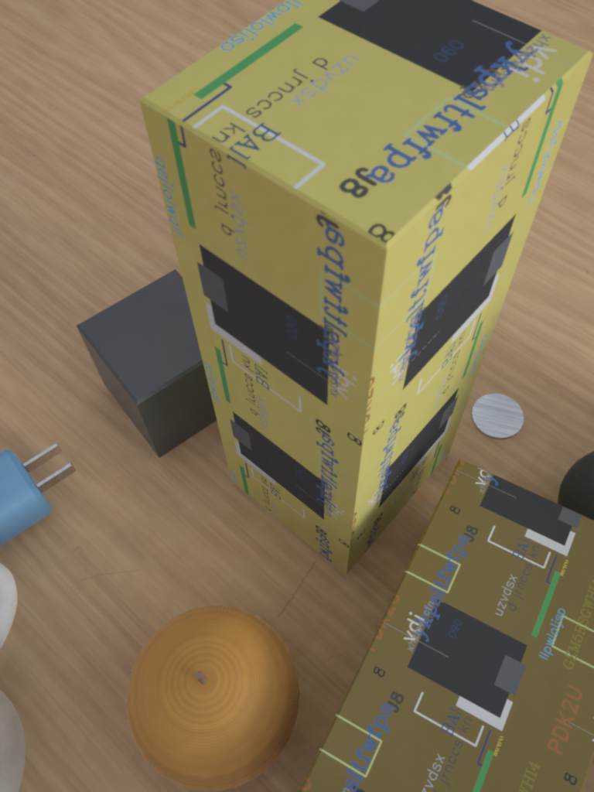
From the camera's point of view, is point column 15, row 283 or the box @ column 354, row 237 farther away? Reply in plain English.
Point column 15, row 283 sits farther back.
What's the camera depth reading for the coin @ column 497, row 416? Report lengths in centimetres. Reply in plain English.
34.2 centimetres from the camera.
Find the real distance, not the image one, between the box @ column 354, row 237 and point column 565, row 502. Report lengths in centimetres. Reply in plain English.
19.7 centimetres or so.
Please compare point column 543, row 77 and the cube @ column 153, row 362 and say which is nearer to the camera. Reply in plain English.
Point column 543, row 77 is the nearer one.
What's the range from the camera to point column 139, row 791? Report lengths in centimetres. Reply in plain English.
Its depth is about 26.7 centimetres.
